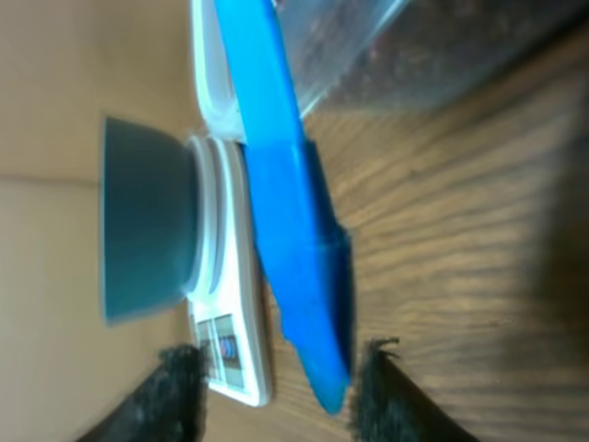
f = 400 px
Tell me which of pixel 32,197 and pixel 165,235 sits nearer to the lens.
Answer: pixel 165,235
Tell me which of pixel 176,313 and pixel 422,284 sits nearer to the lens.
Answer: pixel 422,284
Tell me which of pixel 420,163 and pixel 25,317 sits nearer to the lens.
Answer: pixel 420,163
